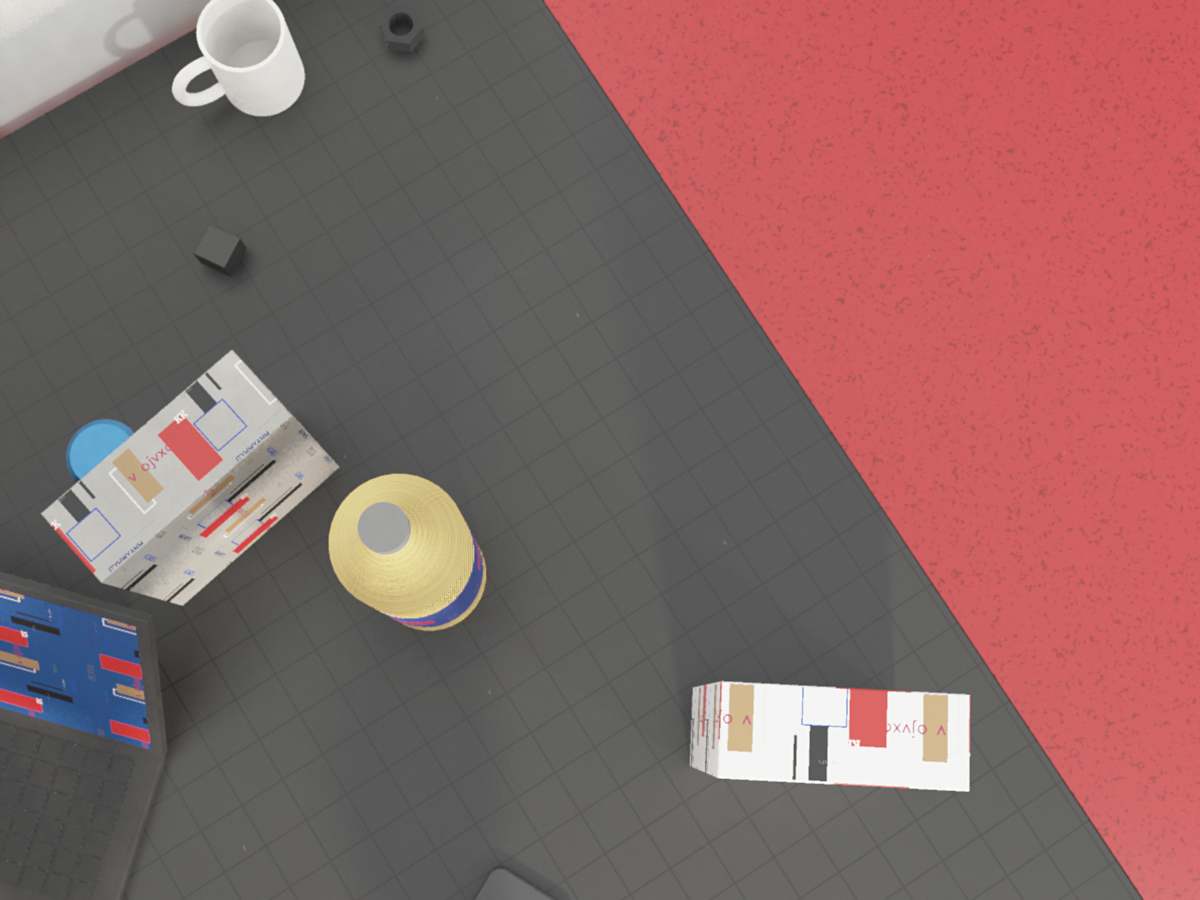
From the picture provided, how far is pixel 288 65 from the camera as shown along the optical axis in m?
1.219

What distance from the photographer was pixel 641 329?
1.244 m

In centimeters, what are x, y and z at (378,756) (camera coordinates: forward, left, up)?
(118.2, 17.1, -23.7)

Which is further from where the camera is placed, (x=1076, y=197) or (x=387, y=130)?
(x=1076, y=197)

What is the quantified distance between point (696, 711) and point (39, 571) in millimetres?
526

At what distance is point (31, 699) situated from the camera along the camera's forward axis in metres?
1.143

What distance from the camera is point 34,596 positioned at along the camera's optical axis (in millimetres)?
1037

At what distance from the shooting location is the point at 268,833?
1171mm

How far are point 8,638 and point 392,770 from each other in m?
0.299

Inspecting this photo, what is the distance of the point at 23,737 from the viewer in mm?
1167

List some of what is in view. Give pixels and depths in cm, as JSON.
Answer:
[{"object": "bottle", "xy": [407, 552], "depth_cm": 92.6}, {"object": "box", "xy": [191, 487], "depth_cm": 100.1}]

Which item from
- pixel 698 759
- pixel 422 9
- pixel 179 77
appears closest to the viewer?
pixel 698 759

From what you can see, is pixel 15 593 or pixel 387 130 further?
pixel 387 130

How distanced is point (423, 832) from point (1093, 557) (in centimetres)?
127.2

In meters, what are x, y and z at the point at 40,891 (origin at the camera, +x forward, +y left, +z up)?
(1.148, 0.420, -0.332)

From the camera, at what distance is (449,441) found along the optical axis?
4.021ft

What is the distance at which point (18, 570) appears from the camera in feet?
3.941

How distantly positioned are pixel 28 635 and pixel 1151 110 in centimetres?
180.0
